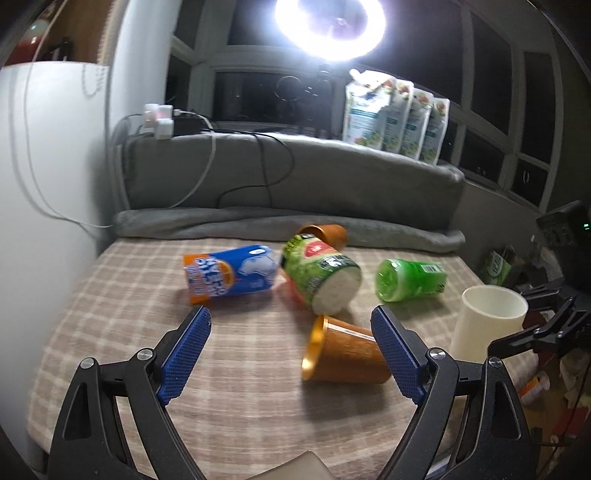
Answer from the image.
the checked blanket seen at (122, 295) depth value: 0.26 m
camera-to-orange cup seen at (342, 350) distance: 0.18 m
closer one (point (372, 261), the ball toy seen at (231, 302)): Not found
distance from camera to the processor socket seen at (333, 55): Processor socket not found
